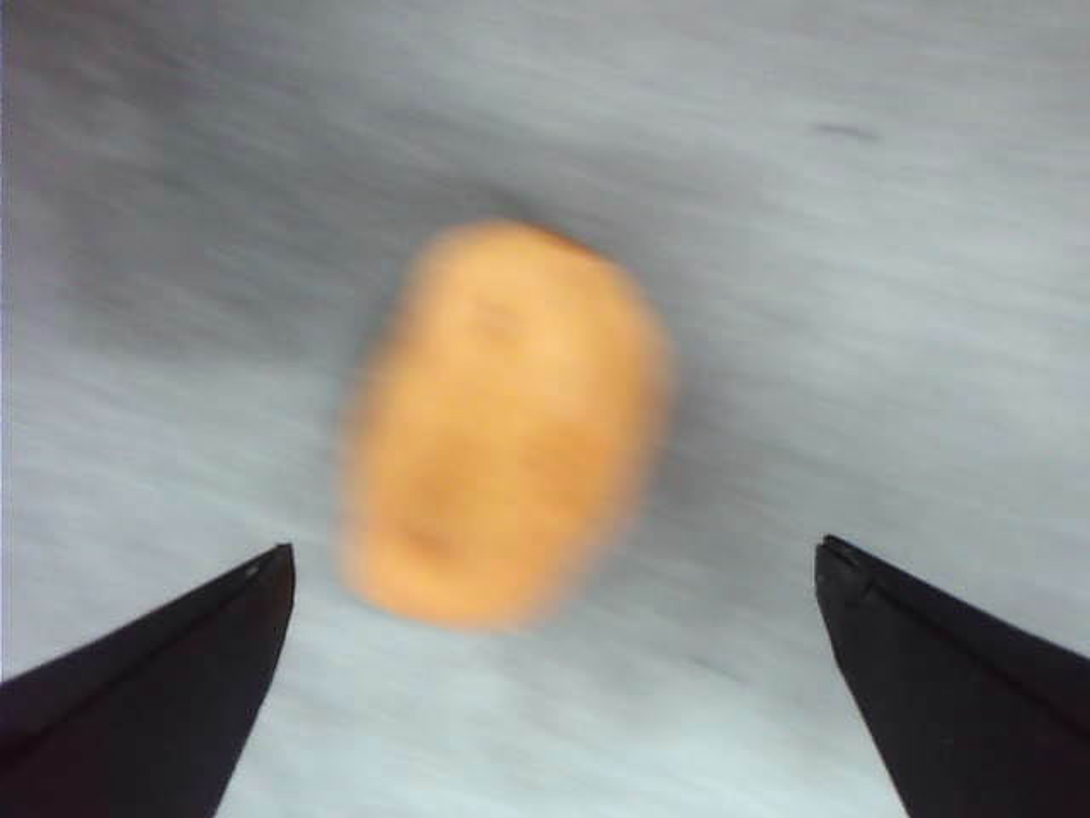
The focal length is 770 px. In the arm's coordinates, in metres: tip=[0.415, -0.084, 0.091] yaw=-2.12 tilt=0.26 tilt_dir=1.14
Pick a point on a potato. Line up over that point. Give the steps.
Potato: at (504, 418)
Going straight down, the gripper lands at: (601, 469)
Gap right in the image ≈ -0.020 m
Gap up in the image ≈ 0.011 m
Image right, in the arm's axes = (cos(yaw), sin(yaw)) = (cos(-2.12), sin(-2.12)) = (-0.522, -0.853)
Image up, in the arm's axes = (-sin(yaw), cos(yaw)) = (0.853, -0.522)
Move = gap right * image right + gap up * image up = -0.020 * (-0.522, -0.853) + 0.011 * (0.853, -0.522) = (0.020, 0.011) m
New position = tip + move = (0.415, -0.084) + (0.020, 0.011) = (0.435, -0.073) m
Distance to move = sqrt(0.020^2 + 0.011^2) = 0.023 m
Lined up already (within 0.02 m)? 0.023 >= 0.02, so no
